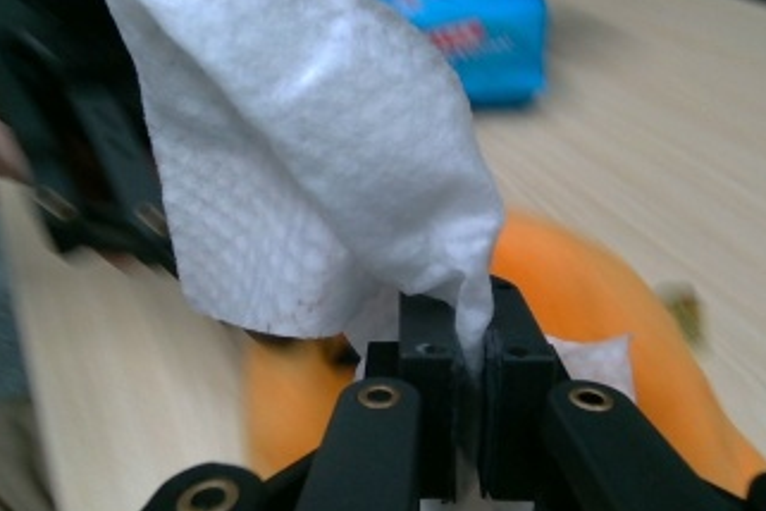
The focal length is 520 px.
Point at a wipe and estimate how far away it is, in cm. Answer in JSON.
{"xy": [335, 204], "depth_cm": 8.2}
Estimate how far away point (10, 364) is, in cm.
103.1
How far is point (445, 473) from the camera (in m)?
0.078
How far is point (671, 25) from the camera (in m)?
0.429
